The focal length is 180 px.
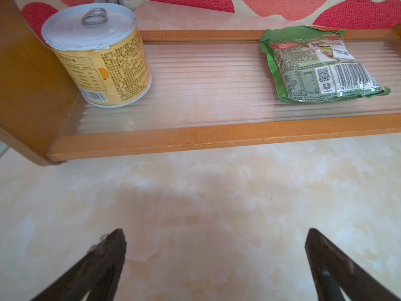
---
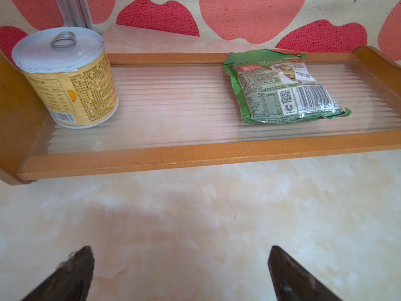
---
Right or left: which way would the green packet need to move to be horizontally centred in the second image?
left
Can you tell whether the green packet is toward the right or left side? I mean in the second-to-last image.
right
